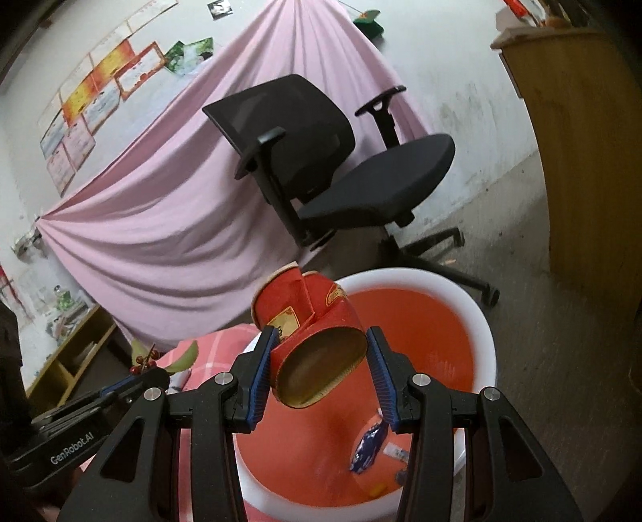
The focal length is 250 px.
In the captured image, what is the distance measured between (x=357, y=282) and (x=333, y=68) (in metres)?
0.994

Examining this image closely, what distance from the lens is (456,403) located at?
0.067 metres

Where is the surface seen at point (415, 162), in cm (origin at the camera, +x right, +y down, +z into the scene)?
(23.5, -25.7, 52.5)

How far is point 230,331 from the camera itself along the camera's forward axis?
0.373 meters

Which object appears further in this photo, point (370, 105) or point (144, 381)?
point (370, 105)

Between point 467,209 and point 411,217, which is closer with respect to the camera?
point 411,217

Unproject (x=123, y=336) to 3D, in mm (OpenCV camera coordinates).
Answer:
(-1192, 416, 1113)

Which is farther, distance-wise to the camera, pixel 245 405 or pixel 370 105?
pixel 370 105

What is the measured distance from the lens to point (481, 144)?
3.508 ft

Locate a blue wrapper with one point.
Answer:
(367, 446)

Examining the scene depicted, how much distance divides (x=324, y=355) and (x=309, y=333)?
1.5cm

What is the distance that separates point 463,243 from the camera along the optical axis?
95.3 centimetres

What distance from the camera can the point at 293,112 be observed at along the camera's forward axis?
0.738 meters

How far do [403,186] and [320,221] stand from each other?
0.207 meters

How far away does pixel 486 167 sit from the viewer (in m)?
1.129

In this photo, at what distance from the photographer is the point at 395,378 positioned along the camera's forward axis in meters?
0.080

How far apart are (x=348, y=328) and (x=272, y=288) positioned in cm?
5.9

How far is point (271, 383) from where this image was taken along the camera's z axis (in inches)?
3.96

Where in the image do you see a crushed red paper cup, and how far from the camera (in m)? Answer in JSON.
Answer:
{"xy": [313, 337], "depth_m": 0.105}
